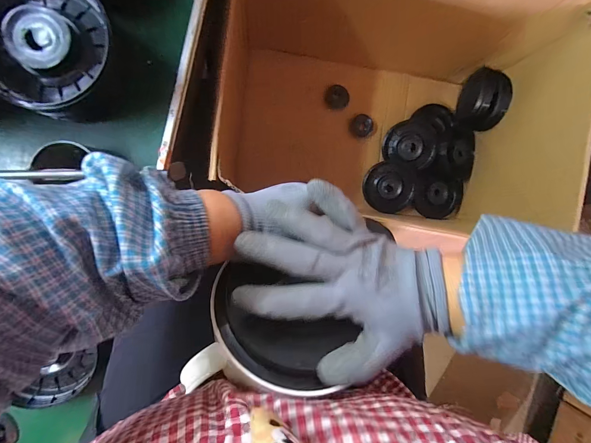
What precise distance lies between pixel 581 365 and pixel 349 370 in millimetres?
146

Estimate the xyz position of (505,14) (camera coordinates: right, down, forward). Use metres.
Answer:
(0.465, -0.458, 0.636)

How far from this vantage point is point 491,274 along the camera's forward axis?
0.20 meters

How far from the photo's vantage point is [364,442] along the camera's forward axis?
156 millimetres

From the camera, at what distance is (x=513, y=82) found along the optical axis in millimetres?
691

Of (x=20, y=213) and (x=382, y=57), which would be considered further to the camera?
(x=382, y=57)

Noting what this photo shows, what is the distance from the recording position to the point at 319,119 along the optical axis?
0.81 meters

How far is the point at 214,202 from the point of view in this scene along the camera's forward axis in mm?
217

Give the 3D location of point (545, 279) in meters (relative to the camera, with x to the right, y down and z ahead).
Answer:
(0.159, 0.037, 0.183)

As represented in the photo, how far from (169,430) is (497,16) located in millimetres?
924

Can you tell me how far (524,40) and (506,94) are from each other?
0.11 metres

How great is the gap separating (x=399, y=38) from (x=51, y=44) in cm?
79.5

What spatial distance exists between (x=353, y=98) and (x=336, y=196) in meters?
0.66

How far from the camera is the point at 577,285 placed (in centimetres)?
17.4

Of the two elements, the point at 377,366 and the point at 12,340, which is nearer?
the point at 12,340

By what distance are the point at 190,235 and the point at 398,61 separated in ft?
2.86

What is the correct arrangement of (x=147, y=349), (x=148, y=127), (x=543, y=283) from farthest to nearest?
(x=148, y=127)
(x=147, y=349)
(x=543, y=283)

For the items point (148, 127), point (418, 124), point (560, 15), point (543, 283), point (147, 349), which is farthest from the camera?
point (418, 124)

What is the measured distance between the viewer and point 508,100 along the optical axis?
70.0 centimetres

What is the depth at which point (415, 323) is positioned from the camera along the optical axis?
20.5 cm

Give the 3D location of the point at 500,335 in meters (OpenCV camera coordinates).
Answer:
(0.131, 0.073, 0.184)

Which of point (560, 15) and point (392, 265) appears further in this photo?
point (560, 15)

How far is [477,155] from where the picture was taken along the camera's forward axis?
804 millimetres
